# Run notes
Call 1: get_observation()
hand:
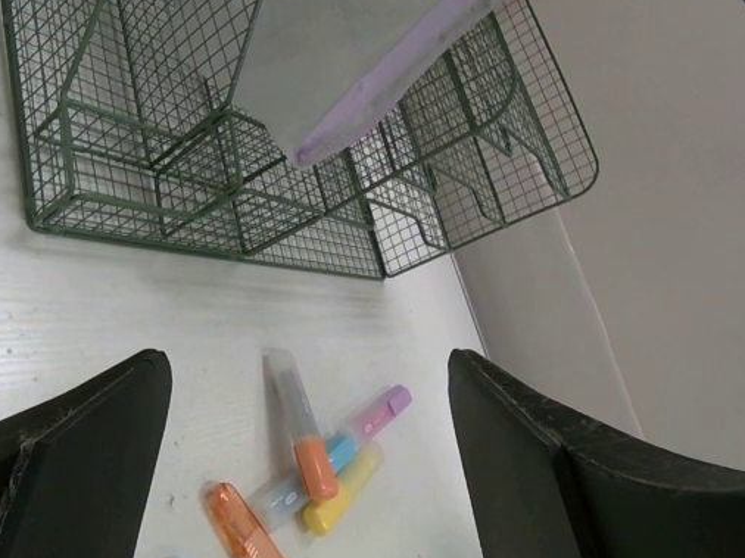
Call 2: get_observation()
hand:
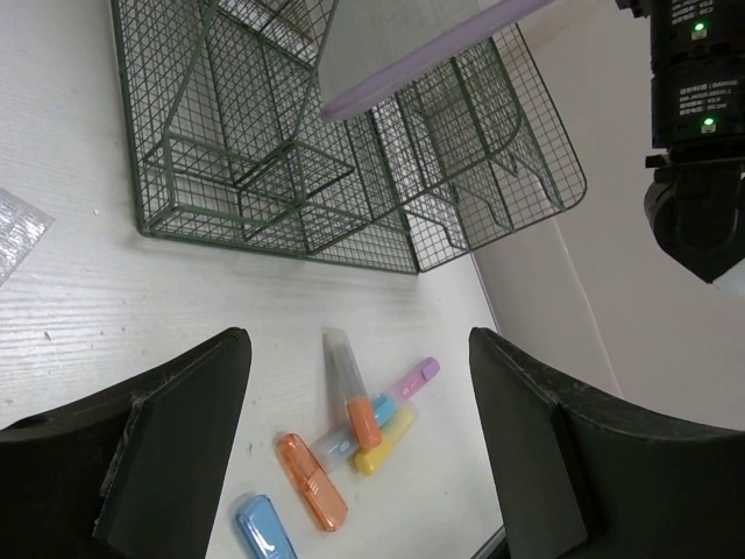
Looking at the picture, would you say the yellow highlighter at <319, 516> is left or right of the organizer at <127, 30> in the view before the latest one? Right.
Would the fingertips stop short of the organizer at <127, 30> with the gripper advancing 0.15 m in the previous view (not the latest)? Yes.
